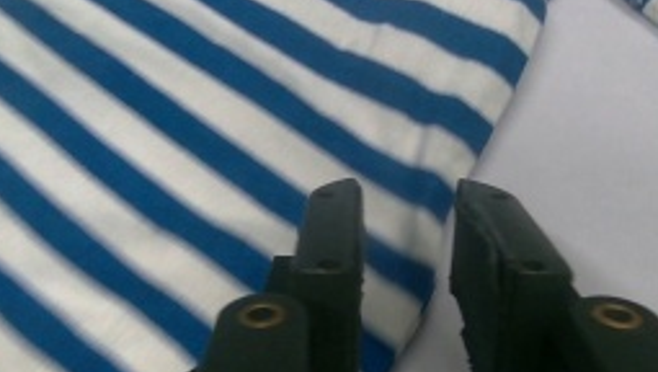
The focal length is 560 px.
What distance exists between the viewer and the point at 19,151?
0.452ft

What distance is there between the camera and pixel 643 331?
0.206ft

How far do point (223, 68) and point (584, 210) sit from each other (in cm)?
9.2

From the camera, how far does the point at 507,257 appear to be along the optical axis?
74 millimetres

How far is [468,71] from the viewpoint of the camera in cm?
13.3

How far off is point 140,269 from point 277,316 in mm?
65

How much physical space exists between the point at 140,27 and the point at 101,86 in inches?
0.75

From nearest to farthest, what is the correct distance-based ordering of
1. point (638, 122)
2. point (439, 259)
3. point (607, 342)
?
1. point (607, 342)
2. point (439, 259)
3. point (638, 122)

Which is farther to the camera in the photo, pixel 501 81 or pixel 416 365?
pixel 501 81

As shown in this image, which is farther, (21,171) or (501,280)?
(21,171)

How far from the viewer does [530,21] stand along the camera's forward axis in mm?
137

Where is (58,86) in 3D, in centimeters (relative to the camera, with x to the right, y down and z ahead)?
(-6.7, -2.4, 14.4)

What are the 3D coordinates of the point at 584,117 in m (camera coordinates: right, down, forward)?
(0.060, -0.016, 0.128)

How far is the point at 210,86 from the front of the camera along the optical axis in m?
0.141

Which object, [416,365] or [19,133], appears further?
[19,133]

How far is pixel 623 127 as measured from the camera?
4.97 inches

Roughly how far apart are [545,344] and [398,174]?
50 mm

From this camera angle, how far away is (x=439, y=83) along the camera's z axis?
5.24 inches

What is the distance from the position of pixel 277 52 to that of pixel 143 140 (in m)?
0.039

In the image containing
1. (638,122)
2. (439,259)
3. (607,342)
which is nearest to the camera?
(607,342)

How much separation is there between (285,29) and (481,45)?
49 millimetres

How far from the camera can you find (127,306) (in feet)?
0.399

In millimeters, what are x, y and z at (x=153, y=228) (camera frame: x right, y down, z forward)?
(-39, 10, 128)
